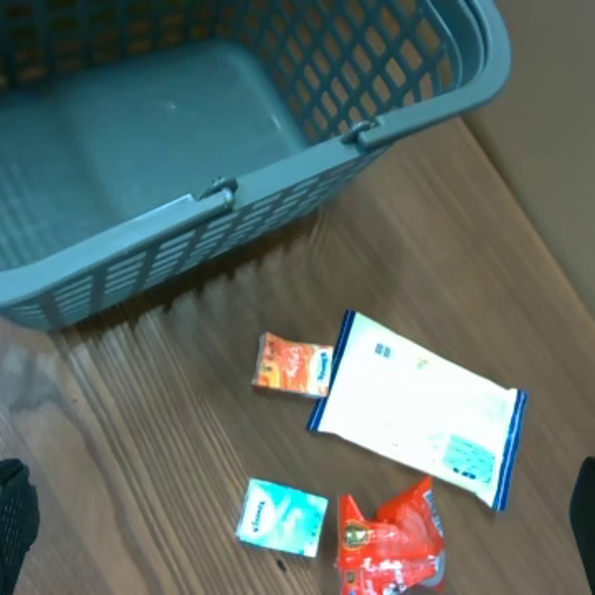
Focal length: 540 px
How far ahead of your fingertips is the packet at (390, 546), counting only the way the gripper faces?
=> 10.4 inches
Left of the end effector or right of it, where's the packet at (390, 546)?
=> Right
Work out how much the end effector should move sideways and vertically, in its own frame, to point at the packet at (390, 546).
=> 3.0 inches right; 13.4 inches down
